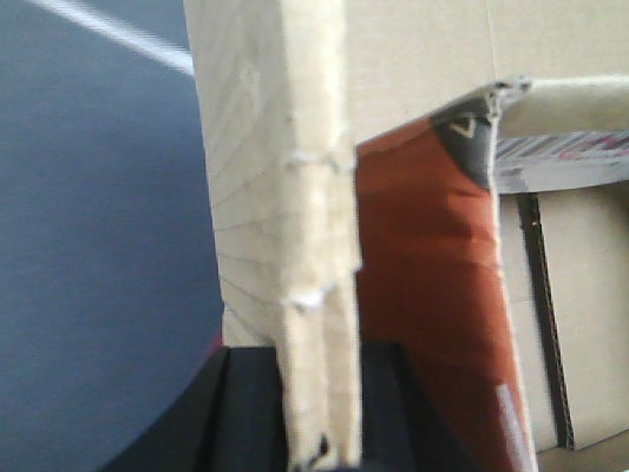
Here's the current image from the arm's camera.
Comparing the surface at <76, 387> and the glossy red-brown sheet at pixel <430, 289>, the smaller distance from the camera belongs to the glossy red-brown sheet at pixel <430, 289>.
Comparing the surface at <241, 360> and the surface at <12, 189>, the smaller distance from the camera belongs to the surface at <241, 360>.
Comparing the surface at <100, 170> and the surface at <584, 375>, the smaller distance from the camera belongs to the surface at <584, 375>.
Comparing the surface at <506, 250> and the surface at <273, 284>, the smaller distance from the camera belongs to the surface at <273, 284>.
